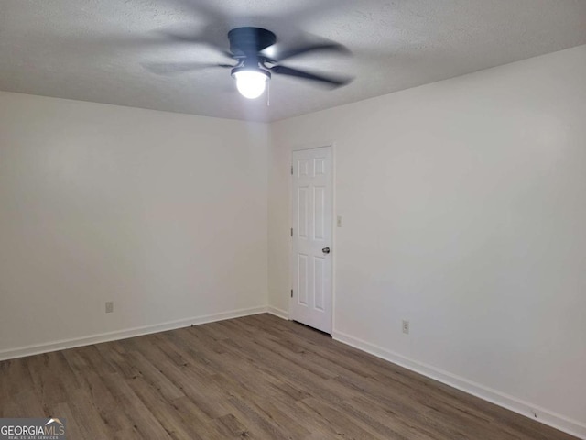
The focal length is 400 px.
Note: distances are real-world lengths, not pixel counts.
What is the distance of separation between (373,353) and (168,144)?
127 inches

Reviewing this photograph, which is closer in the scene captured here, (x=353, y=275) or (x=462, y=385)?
(x=462, y=385)

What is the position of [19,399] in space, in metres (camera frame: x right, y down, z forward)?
(-2.08, 1.37, 3.06)

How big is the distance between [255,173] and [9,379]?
3.38m

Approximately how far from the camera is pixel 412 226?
366 cm

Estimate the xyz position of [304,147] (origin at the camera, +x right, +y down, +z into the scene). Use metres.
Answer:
(0.14, -0.87, 4.80)

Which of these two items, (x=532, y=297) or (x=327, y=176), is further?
(x=327, y=176)

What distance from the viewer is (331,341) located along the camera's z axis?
14.4 feet

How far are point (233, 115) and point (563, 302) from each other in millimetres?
3788

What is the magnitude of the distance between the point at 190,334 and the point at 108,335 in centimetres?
87

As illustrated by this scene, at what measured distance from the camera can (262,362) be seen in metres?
3.82

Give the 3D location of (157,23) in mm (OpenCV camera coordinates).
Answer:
(-756, -1100, 2250)

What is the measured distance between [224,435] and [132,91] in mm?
3012

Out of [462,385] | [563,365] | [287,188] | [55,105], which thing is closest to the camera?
[563,365]

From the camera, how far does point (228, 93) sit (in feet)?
12.3

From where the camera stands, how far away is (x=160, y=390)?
128 inches

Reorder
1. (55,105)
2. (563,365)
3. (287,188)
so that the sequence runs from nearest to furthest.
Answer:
(563,365)
(55,105)
(287,188)

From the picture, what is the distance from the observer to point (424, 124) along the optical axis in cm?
353

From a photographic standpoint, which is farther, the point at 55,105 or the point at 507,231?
the point at 55,105

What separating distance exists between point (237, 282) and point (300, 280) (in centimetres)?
88

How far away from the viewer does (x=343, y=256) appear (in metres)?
4.38

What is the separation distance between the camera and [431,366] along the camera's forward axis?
3.52 meters

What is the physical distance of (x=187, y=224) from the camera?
4863 mm
